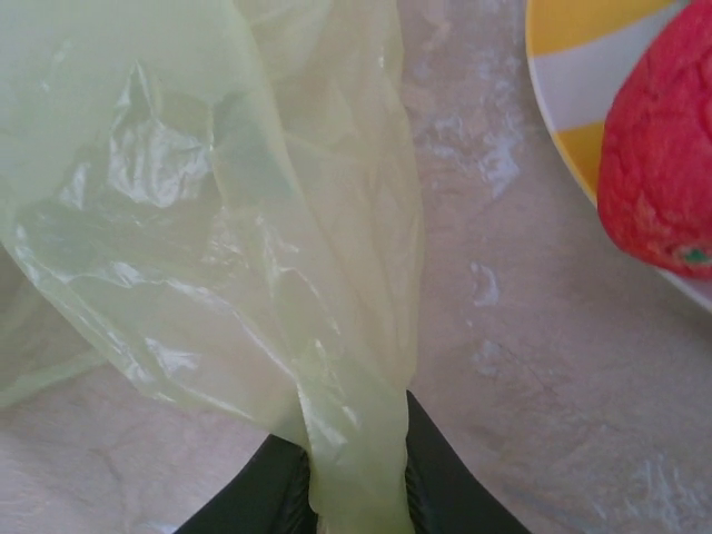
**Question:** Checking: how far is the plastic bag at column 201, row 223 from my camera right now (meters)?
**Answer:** 0.176 m

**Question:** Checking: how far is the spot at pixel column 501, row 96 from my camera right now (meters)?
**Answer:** 0.158 m

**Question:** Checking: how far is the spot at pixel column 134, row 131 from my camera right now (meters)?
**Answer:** 0.198 m

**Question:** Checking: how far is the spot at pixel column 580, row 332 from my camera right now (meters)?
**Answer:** 0.128 m

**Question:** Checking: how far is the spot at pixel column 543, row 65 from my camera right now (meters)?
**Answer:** 0.144 m

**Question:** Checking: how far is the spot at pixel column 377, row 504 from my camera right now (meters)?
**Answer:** 0.076 m

